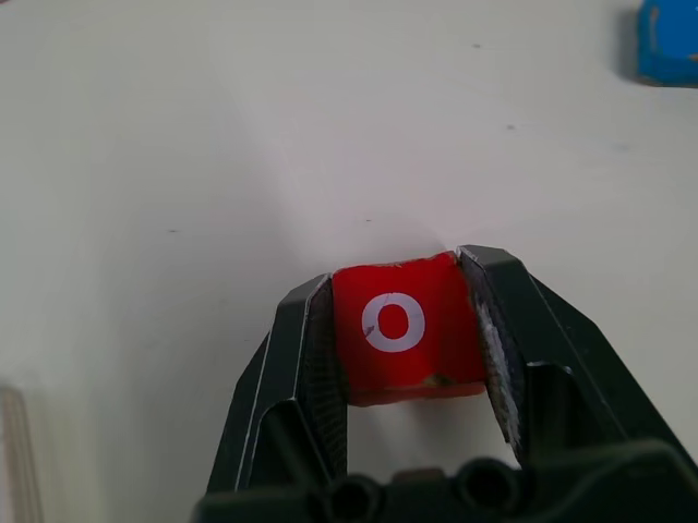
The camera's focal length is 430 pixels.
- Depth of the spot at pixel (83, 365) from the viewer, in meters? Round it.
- 0.11 meters from the camera.
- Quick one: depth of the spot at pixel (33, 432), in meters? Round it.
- Looks like 0.11 meters.
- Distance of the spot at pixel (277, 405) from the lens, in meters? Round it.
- 0.06 meters, roughly.
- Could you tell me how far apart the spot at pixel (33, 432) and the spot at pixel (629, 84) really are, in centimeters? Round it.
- Roughly 19 centimeters in a straight line.
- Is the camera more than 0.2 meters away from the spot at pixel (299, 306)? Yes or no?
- No
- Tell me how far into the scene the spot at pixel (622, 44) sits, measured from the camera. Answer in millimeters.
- Roughly 134 millimeters from the viewpoint.
